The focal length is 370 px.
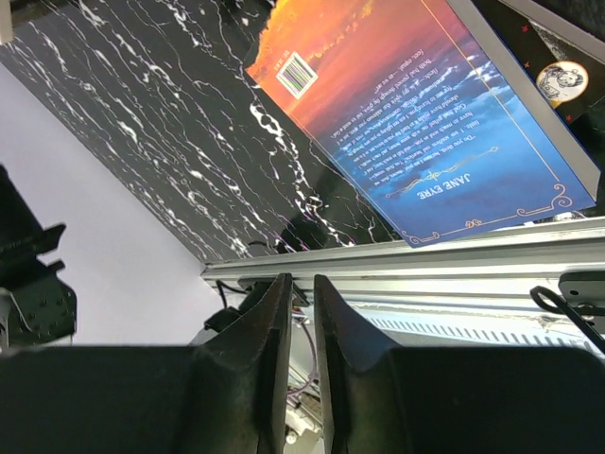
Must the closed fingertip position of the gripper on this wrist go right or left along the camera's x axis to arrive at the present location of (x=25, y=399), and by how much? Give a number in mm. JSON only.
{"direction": "left", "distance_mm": 22}

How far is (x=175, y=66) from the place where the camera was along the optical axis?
403 millimetres

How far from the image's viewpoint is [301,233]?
1.666 feet

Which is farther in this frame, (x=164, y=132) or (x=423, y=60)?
(x=164, y=132)

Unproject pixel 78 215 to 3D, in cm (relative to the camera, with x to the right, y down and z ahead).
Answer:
(-50.2, -3.5, 81.0)

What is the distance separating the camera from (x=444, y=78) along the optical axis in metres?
0.203

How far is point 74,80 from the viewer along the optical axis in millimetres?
569

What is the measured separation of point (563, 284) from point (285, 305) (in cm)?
28.8

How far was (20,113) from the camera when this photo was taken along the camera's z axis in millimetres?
763

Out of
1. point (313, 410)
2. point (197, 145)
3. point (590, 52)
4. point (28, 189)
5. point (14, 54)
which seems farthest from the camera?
point (313, 410)

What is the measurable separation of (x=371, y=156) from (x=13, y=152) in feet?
2.663

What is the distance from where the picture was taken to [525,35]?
0.191 meters

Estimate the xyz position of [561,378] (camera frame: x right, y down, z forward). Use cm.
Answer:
(2.2, 1.3, 3.2)

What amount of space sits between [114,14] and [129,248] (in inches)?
22.93

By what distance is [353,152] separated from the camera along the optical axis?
0.285 metres

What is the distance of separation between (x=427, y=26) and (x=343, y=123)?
0.300ft

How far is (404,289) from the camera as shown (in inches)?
18.23

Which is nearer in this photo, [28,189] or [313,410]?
[28,189]

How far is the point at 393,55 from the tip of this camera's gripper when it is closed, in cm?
14.4

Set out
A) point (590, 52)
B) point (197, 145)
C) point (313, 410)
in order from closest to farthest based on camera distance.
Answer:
point (590, 52) < point (197, 145) < point (313, 410)

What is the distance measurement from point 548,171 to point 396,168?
0.096 meters

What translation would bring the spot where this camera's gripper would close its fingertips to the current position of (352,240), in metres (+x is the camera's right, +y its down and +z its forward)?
(0.058, -0.008, 0.302)

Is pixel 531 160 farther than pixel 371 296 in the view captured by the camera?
No

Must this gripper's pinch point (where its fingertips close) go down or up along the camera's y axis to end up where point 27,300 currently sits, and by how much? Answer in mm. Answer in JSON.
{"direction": "down", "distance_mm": 40}

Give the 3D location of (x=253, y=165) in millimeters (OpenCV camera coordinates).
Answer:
(-65, -80, 457)

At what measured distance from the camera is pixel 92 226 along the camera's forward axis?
823mm

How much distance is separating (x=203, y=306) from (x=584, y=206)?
0.894m
